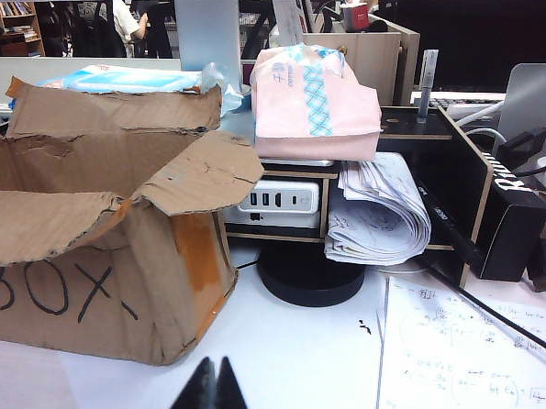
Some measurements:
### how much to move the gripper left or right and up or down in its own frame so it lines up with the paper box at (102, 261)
Left 96 mm, down 96 mm.

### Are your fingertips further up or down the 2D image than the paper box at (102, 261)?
Down.

